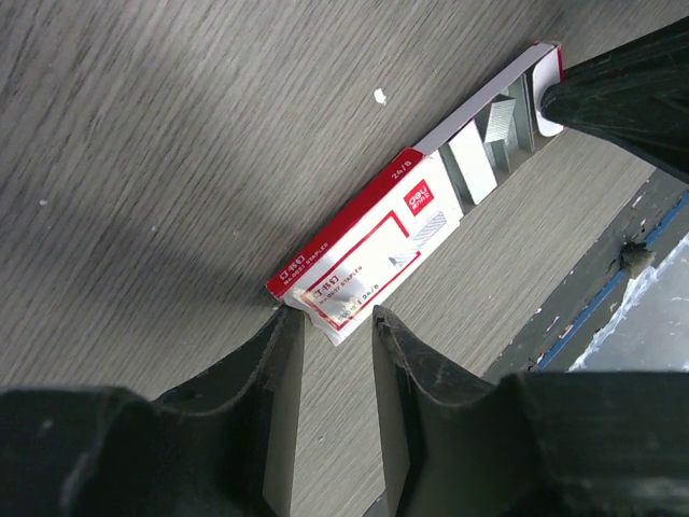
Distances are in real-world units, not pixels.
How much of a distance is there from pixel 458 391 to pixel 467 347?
0.179m

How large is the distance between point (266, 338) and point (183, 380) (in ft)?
0.199

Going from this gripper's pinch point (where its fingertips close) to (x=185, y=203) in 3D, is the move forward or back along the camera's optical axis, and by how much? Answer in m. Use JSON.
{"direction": "back", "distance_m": 0.032}

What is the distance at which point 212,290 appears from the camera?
0.136 metres

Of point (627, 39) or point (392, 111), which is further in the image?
point (627, 39)

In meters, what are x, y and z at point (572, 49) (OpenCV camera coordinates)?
(0.088, -0.082, 0.163)

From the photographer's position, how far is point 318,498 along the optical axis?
0.797 ft

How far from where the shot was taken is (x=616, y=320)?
339mm

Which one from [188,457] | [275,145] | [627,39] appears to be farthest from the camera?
[627,39]

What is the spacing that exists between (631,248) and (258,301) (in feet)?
0.850

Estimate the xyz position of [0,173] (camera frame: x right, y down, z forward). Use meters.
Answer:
(-0.077, -0.019, 0.093)

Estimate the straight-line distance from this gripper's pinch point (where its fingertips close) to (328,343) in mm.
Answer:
34

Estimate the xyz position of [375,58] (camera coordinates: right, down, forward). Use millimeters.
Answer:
(9, -59, 124)

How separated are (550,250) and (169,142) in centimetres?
20.5

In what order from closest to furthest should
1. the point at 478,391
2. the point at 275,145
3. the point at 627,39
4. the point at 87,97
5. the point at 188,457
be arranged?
the point at 188,457, the point at 478,391, the point at 87,97, the point at 275,145, the point at 627,39

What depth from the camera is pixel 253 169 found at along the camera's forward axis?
0.122 meters

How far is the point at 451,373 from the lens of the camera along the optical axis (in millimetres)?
85

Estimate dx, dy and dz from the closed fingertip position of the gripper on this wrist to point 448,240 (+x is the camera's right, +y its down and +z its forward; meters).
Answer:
(0.048, -0.027, 0.035)

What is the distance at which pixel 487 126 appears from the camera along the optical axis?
0.146 m

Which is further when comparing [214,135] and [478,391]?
[214,135]

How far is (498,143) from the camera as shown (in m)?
0.153

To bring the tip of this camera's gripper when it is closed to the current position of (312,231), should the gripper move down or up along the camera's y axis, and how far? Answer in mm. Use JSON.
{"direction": "up", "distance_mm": 28}

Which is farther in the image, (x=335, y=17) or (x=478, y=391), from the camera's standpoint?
(x=335, y=17)

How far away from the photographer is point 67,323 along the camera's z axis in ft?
0.386

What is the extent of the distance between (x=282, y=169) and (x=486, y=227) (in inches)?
4.20

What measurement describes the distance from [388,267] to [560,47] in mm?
98

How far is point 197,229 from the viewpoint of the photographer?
0.123 meters
